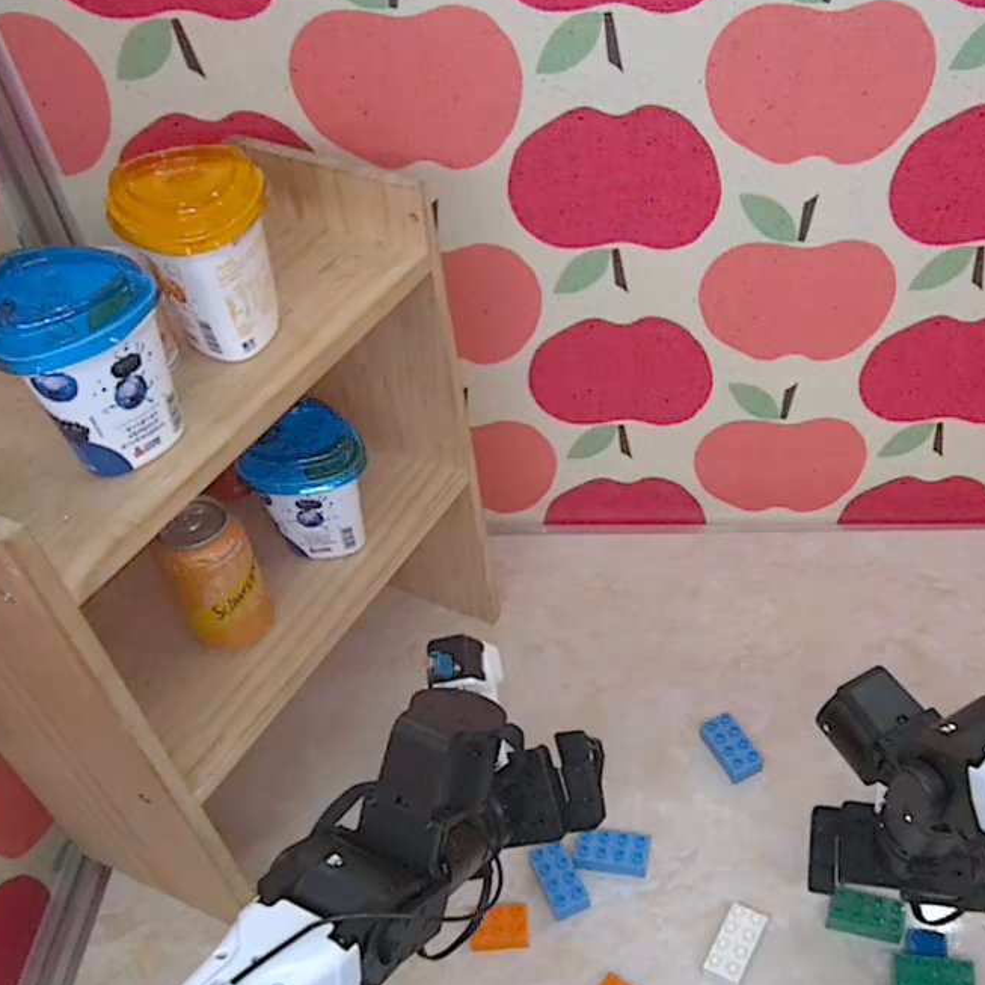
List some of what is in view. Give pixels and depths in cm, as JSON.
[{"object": "small blue lid cup", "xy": [306, 465], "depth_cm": 85.1}, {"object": "orange lid yogurt cup", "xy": [195, 205], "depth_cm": 66.3}, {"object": "wooden shelf unit", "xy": [166, 647], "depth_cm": 85.8}, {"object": "white lego brick", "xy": [732, 955], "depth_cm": 90.4}, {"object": "blue lid yogurt cup", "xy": [86, 323], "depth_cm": 59.7}, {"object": "orange drink can", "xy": [217, 579], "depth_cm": 79.9}]
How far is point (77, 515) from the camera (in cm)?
64.9
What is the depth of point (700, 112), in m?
0.93
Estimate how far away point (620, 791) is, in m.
1.03
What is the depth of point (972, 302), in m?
1.07
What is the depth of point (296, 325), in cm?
76.6
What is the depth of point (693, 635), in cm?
115.7
